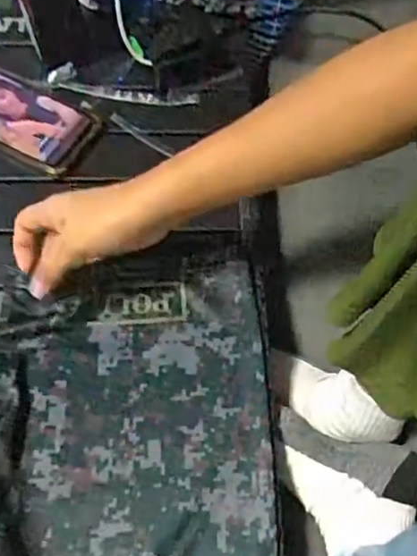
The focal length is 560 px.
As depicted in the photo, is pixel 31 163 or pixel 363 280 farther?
pixel 31 163

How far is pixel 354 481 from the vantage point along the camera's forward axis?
45.9cm

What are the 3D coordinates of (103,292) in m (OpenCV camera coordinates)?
(-0.092, 0.018, 0.517)

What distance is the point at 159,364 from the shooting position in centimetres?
48.4

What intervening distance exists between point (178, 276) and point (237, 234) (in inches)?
2.89

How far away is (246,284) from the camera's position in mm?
517

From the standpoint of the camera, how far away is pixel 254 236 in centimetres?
55.5

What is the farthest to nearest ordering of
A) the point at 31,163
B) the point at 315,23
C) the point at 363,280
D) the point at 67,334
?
the point at 315,23 > the point at 31,163 > the point at 67,334 > the point at 363,280

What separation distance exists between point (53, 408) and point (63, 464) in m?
0.048

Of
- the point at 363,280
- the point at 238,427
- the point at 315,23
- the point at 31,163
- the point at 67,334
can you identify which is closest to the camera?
the point at 363,280

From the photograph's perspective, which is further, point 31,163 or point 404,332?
point 31,163

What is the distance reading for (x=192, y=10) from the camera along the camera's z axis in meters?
0.709

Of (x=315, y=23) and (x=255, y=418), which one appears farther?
(x=315, y=23)

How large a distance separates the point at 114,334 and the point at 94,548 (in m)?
0.181

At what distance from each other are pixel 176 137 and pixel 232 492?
1.220 ft

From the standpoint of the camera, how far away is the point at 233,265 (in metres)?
0.526

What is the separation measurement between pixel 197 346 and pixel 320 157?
196mm

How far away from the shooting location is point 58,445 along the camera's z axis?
44.6cm

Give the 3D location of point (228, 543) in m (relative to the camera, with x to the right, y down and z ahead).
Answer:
(0.015, 0.207, 0.407)

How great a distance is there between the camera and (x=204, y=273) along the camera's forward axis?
52.5 cm

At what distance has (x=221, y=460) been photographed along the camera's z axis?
1.439 feet

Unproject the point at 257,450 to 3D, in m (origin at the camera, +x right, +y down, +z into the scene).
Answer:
(0.040, 0.143, 0.441)

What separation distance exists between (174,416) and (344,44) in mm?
542
